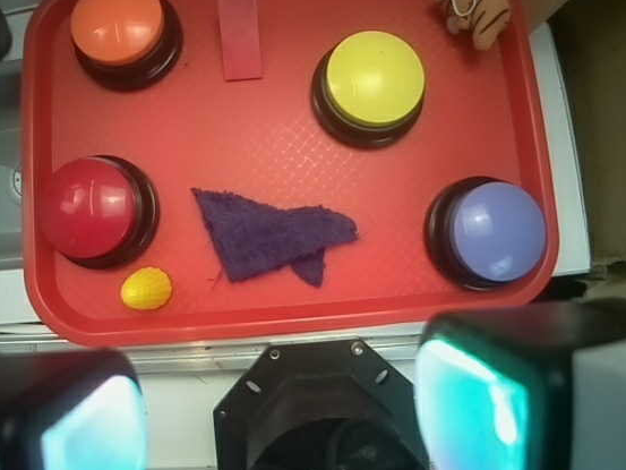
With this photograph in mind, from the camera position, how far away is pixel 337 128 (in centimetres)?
29.4

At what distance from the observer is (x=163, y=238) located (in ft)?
0.95

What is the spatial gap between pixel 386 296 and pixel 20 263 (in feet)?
1.00

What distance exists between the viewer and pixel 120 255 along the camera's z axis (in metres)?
0.27

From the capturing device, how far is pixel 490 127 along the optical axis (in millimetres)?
317

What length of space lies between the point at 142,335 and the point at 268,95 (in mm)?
216

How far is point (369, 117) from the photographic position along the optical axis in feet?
0.91

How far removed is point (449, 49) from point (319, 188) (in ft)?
0.54

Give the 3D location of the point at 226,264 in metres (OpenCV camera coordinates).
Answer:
(-0.067, 0.023, 0.289)

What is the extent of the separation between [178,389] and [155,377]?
0.02m

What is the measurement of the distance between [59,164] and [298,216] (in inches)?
7.96

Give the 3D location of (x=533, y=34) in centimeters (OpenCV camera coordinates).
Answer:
(19.8, -17.8, 32.7)

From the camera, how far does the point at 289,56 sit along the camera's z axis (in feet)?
1.00

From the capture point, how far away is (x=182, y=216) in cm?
29.2

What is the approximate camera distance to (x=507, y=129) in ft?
1.04

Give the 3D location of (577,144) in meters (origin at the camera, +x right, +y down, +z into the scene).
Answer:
(0.233, -0.079, 0.326)

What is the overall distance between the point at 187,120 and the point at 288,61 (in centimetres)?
9.6

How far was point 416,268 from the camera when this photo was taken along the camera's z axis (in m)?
0.30
